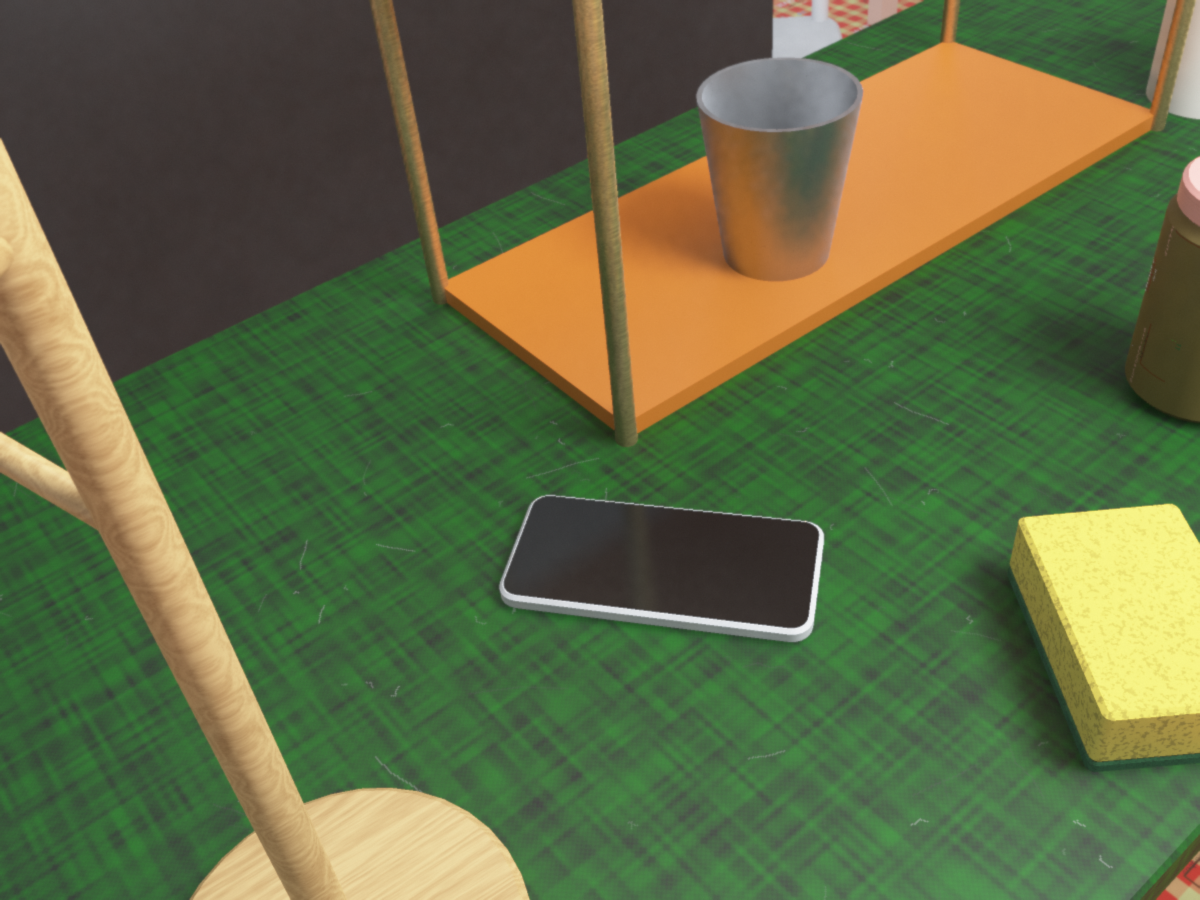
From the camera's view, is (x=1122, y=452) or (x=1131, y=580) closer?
(x=1131, y=580)

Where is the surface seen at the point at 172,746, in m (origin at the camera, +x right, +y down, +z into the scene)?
(-0.179, 0.124, 0.499)

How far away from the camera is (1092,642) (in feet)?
1.49

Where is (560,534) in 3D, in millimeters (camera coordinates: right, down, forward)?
(-19, 40, 561)

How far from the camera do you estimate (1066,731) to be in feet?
1.54

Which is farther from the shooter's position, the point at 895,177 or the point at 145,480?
the point at 895,177

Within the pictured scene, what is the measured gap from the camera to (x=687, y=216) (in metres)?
0.76

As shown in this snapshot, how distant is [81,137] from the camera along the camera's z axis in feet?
3.15

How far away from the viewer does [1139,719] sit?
0.43 m

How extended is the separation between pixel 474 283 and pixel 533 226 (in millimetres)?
86

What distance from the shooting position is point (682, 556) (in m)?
0.54

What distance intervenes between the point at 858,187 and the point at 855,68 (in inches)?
7.88

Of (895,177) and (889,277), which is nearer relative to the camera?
(889,277)

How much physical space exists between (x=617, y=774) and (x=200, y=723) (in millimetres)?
202

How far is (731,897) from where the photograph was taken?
0.43 metres

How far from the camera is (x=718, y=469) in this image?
59.7cm

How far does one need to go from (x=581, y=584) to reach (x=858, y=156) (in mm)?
408

